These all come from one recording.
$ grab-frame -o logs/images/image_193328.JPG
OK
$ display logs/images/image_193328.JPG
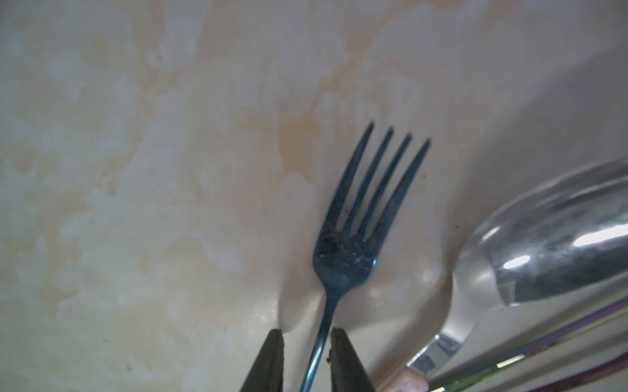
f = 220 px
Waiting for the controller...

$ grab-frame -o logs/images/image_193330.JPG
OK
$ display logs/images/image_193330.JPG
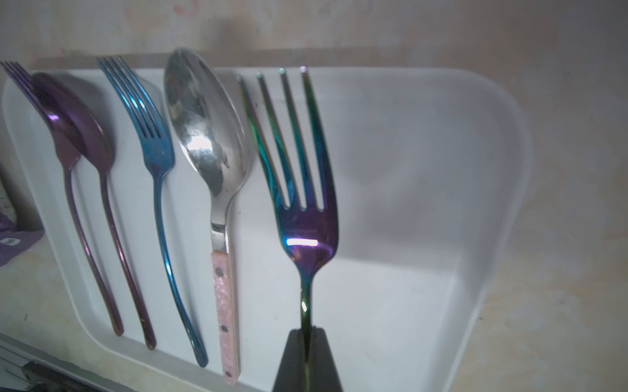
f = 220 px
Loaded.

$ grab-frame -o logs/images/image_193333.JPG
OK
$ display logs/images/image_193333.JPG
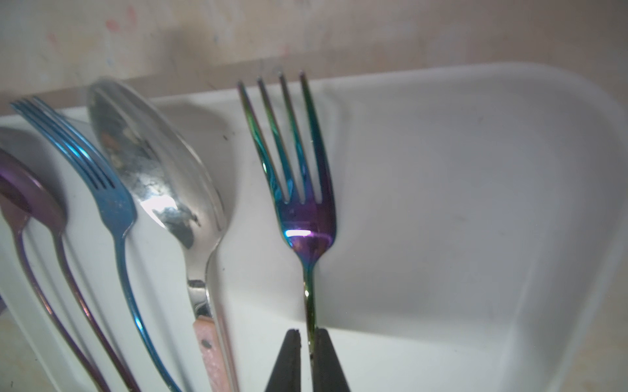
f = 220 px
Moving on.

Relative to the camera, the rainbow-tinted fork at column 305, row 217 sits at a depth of 79 mm.
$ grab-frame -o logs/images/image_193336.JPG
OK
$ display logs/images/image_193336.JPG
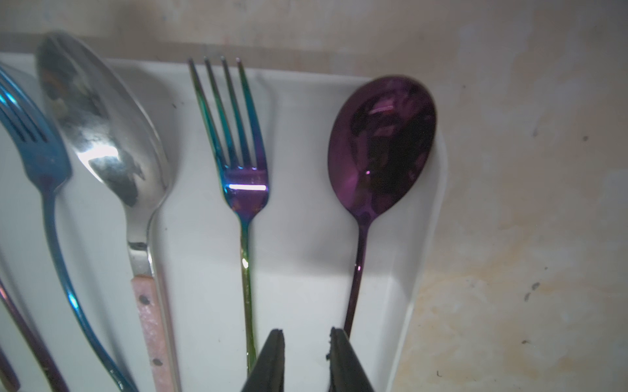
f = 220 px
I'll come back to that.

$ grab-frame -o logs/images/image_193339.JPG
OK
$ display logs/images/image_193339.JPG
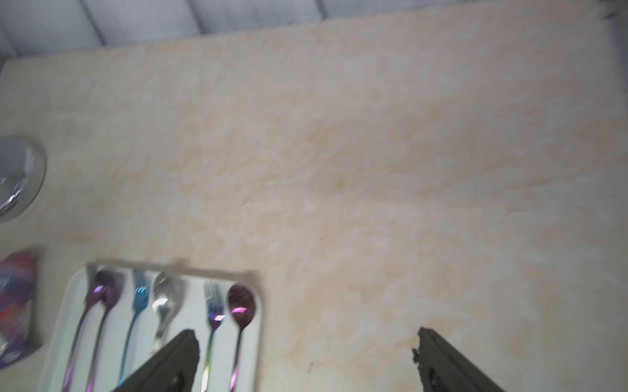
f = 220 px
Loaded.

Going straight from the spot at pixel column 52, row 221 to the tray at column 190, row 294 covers 293 mm.
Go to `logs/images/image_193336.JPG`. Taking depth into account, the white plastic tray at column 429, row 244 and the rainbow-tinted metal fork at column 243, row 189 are 93 mm apart.
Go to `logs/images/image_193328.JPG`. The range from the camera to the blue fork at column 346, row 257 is 84 mm.
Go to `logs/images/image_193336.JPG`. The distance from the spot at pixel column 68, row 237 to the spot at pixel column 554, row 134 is 237 mm.
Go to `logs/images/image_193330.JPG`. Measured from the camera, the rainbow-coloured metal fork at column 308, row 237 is 82 mm away.
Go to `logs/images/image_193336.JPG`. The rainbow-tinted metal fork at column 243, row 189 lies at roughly 99 mm from the camera.
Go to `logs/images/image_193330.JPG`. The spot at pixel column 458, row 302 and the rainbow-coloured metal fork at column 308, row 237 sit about 90 mm from each other.
